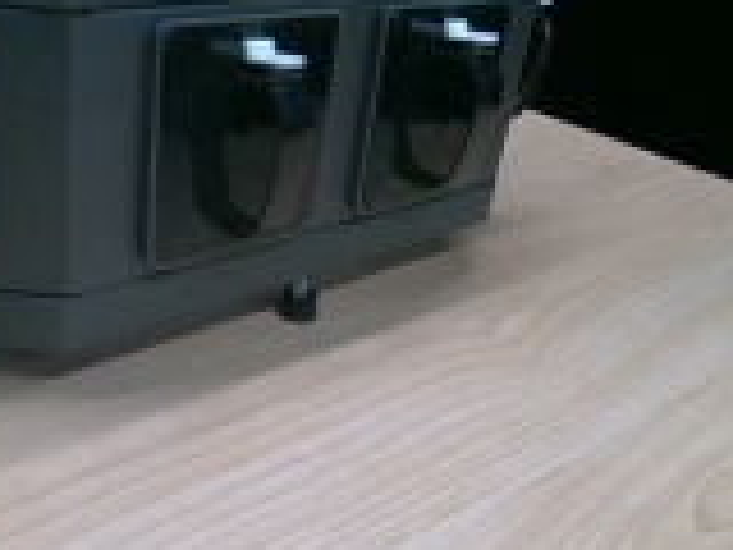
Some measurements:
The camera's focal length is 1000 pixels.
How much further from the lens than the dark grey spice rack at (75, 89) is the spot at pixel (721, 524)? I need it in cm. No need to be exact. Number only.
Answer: 7
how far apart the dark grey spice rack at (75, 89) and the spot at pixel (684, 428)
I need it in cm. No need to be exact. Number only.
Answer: 30
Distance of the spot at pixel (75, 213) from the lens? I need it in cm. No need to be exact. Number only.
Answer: 35
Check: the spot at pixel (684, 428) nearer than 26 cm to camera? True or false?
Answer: false
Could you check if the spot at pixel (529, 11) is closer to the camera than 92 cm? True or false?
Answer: true
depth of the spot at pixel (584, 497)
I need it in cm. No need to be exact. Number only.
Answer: 40
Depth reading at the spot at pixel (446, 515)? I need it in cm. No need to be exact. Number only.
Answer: 36
